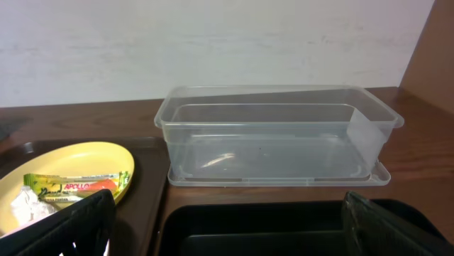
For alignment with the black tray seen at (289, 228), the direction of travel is right.
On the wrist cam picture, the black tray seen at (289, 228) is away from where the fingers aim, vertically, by 5.7 inches down.
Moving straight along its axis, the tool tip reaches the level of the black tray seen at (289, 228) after 4.7 inches.
